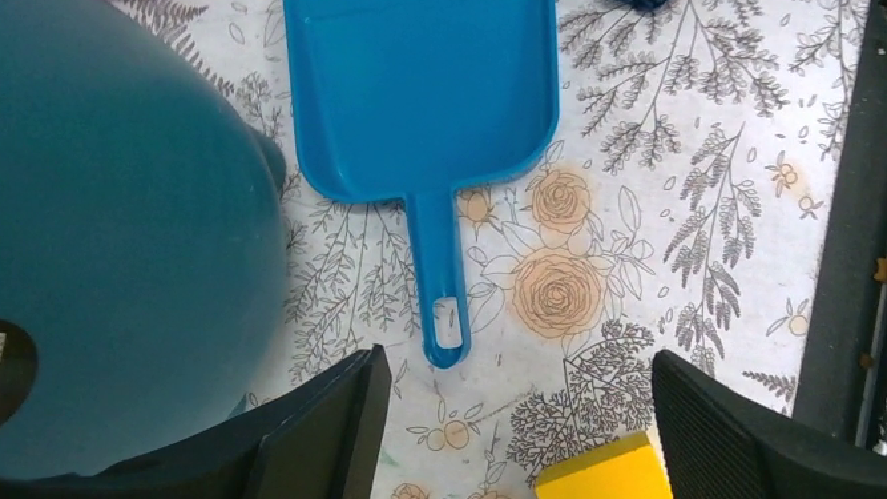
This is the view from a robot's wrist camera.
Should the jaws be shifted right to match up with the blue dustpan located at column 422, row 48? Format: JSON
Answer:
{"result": false}
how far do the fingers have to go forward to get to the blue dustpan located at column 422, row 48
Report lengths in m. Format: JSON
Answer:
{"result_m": 0.17}
